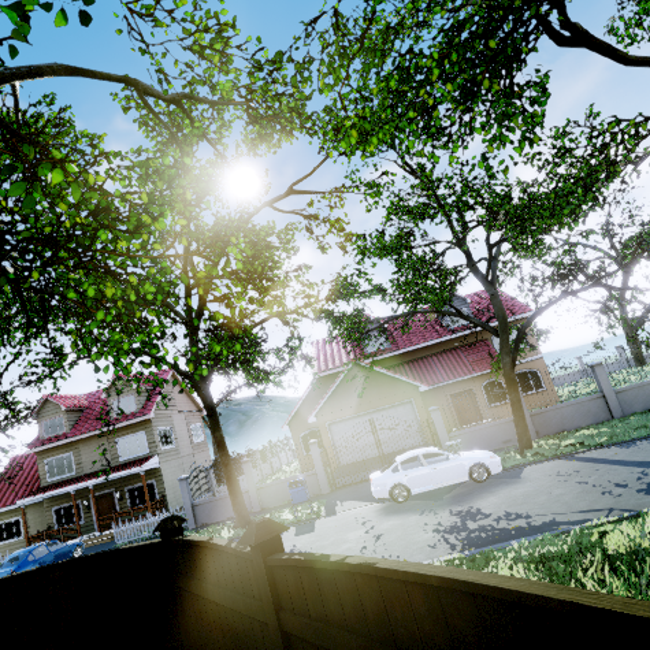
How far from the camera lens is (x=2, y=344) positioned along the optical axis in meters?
10.5

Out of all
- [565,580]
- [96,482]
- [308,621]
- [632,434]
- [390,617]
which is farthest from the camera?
[96,482]

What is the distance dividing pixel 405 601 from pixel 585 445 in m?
17.0

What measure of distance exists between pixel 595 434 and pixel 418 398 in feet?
30.9

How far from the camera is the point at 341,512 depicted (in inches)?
633

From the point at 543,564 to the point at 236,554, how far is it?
599cm

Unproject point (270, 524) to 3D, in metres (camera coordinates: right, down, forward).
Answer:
(-0.43, 1.54, 3.31)

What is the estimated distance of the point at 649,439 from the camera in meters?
14.6

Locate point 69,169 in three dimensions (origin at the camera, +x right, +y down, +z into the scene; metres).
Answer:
(-1.92, -1.16, 3.24)

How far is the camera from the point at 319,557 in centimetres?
273

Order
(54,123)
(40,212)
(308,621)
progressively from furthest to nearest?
1. (54,123)
2. (40,212)
3. (308,621)

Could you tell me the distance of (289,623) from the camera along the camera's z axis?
301 centimetres

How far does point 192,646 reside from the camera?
4.77 metres

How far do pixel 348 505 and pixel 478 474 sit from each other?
5051mm

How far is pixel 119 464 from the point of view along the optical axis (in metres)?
26.1

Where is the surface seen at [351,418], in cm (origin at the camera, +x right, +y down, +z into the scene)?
(143, 537, 2505)

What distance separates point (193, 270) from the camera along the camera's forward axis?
22.9 ft

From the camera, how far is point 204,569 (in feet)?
14.0

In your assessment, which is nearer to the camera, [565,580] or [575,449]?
[565,580]

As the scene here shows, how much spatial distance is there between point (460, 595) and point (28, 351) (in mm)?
13096

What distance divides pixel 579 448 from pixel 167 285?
1576cm

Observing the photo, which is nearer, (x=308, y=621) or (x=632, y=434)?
(x=308, y=621)

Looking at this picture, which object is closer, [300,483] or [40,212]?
[40,212]
